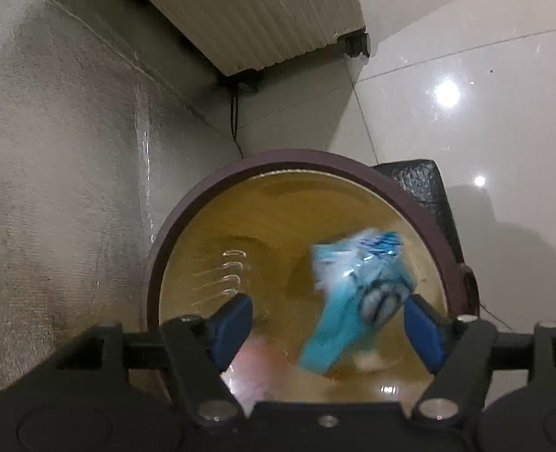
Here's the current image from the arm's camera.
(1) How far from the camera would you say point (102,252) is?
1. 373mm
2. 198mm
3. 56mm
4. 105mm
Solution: 1
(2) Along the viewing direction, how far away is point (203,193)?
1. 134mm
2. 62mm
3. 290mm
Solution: 3
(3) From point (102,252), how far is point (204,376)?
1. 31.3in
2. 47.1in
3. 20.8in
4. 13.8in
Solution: 4
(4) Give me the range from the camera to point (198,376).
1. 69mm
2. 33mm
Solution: 1
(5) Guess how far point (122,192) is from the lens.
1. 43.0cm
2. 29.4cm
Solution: 1
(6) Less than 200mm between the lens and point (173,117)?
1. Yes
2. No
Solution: 2
